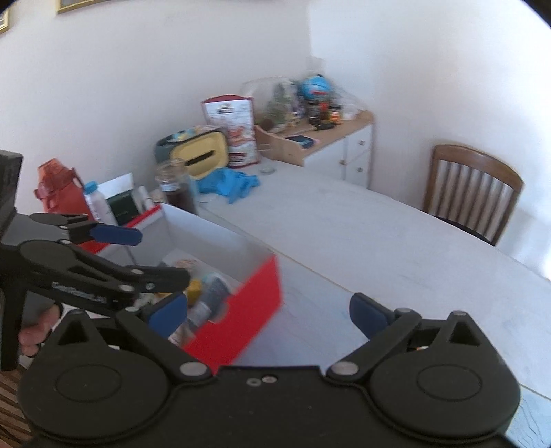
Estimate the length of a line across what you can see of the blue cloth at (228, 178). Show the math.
Actual size ≈ 7.4 cm
Opposite edges: (224, 196), (231, 169)
Size in pixels = √((231 - 224)² + (196 - 169)²) = 28 px
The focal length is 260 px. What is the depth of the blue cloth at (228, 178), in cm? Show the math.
Depth = focal length · actual size / size in pixels = 260 · 7.4 / 28 = 68.7 cm
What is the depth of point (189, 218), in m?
0.420
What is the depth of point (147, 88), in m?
0.631
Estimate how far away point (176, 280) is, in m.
0.170
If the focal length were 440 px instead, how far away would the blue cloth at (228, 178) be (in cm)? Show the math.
Depth = focal length · actual size / size in pixels = 440 · 7.4 / 28 = 116.3 cm
